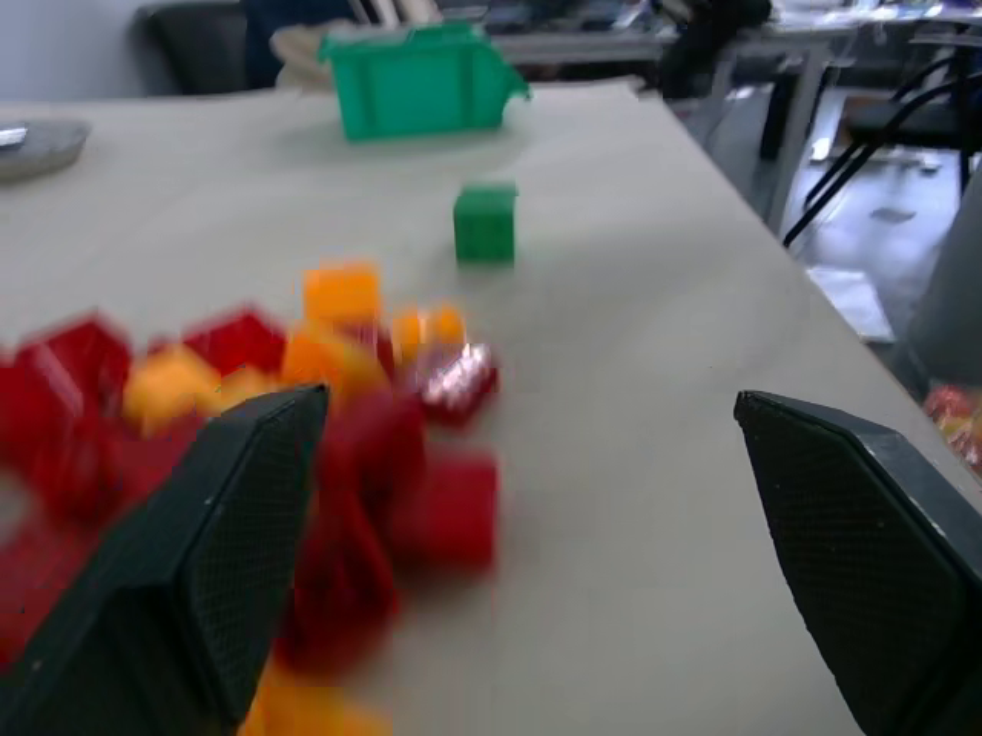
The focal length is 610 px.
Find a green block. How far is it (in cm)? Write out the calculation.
Position in the image: (485, 206)
Edges: (454, 223), (513, 223)
Apparent size = 513 - 454 = 59 px
True size: about 3.1 cm
Depth = focal length * true size / apparent size = 610 * 3.1 / 59 = 32.1 cm
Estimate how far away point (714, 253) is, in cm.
33.7
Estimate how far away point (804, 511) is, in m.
0.082
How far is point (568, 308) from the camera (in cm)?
28.7
